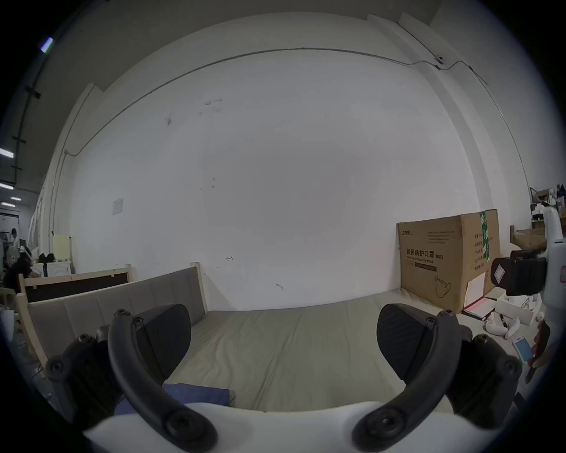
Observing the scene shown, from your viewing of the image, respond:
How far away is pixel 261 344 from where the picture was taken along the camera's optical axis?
0.657m

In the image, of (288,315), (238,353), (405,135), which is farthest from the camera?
(405,135)

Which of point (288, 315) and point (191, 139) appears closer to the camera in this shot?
point (288, 315)

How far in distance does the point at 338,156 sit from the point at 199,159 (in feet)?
3.606

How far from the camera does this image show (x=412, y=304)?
72.3cm

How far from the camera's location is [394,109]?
111.6 centimetres

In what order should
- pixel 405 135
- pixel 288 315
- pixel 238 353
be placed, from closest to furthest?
pixel 238 353
pixel 288 315
pixel 405 135

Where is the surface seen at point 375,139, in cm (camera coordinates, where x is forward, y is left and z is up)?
(112.0, -75.1, 71.7)

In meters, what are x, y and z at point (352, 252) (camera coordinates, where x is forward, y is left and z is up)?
(1.093, -0.482, -0.174)

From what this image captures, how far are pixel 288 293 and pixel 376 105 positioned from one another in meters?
1.797

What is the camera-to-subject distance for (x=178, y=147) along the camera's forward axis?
1207mm

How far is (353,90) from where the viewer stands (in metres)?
1.154

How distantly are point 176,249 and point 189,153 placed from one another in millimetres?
803

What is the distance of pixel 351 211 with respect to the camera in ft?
3.641

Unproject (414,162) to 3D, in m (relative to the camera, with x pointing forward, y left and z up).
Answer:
(1.085, -1.135, 0.558)

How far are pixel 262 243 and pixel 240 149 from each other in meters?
0.733

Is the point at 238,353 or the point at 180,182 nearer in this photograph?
the point at 238,353

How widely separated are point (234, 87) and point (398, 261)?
213.1cm

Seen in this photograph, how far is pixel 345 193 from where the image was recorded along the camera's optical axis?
111.8 cm

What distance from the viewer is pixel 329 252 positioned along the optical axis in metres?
1.102

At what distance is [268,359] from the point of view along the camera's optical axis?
0.538 metres

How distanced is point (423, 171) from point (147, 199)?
8.097 feet
